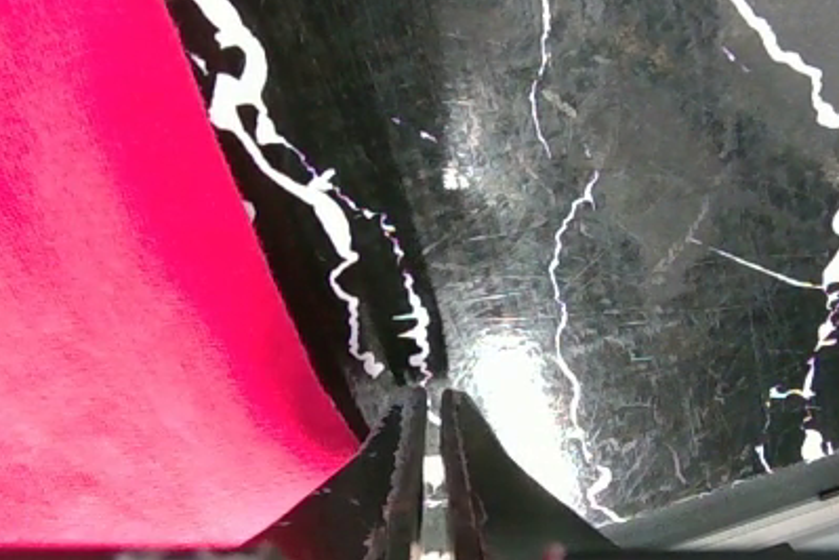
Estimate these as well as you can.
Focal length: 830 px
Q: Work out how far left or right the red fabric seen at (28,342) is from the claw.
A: Left: 58 mm
